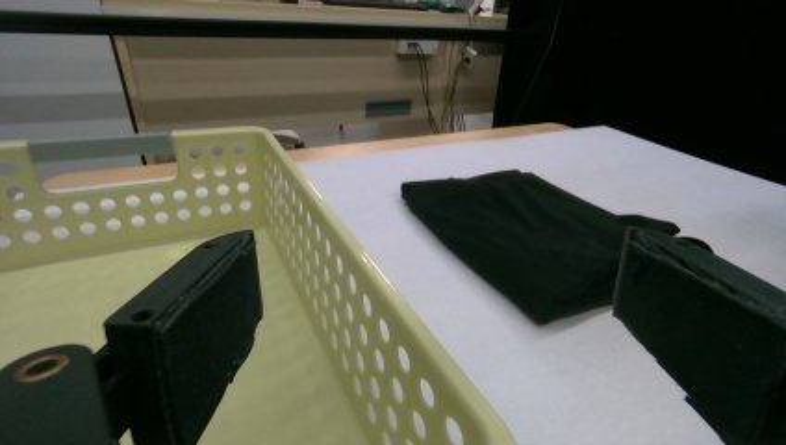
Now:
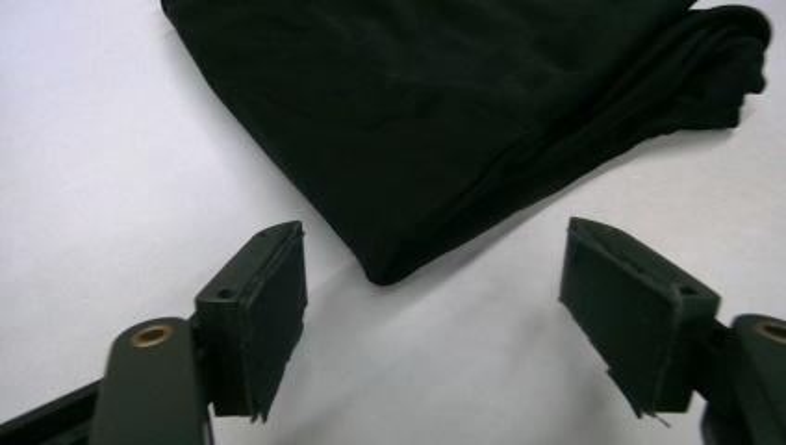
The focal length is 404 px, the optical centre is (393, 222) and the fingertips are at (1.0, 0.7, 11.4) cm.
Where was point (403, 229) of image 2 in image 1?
[553, 296]
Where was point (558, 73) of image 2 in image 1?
[611, 251]
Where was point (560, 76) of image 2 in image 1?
[612, 252]
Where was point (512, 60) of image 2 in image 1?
[586, 243]
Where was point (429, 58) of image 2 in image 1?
[545, 238]
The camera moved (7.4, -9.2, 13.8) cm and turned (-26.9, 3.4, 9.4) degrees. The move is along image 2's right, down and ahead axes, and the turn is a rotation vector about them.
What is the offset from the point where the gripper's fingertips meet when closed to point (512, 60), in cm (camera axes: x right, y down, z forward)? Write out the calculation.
Same point in image 1: (586, 243)
Lens distortion: small
Without the rotation = (586, 243) rotated by (26.9, -3.4, -9.4) degrees = (561, 11)
Disparity in x = 561 - 512 = 49 px
Pixels from centre = 561 - 393 = 168 px
Depth = (focal length * move right - pixels from centre * move ahead) / disparity = (404 * 7.4 - 168 * 13.8) / 49 = (2989.6 - 2318.4) / 49 = 671.2 / 49 = 13.7 cm
Right of the camera = (x - centre x) * depth / focal length = (512 - 393) * 13.7 / 404 = 4.0 cm
Down from the camera = (y - centre y) * depth / focal length = (60 - 222) * 13.7 / 404 = -5.5 cm
Offset = (right, down, depth) - fingertips = (4.0, -5.5, 13.7) - (1.0, 0.7, 11.4) = (3.0, -6.2, 2.3) cm
Would the fingertips close on that exact spot? no
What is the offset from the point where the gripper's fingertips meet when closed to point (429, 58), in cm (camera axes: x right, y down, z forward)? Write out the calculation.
Same point in image 1: (545, 238)
Lens distortion: small
Without the rotation = (545, 238) rotated by (26.9, -3.4, -9.4) degrees = (517, 12)
Disparity in x = 517 - 429 = 88 px
Pixels from centre = 517 - 393 = 124 px
Depth = (focal length * move right - pixels from centre * move ahead) / disparity = (404 * 7.4 - 124 * 13.8) / 88 = (2989.6 - 1711.2) / 88 = 1278.4 / 88 = 14.5 cm
Right of the camera = (x - centre x) * depth / focal length = (429 - 393) * 14.5 / 404 = 1.3 cm
Down from the camera = (y - centre y) * depth / focal length = (58 - 222) * 14.5 / 404 = -5.9 cm
Offset = (right, down, depth) - fingertips = (1.3, -5.9, 14.5) - (1.0, 0.7, 11.4) = (0.3, -6.6, 3.1) cm
Would the fingertips close on that exact spot? no
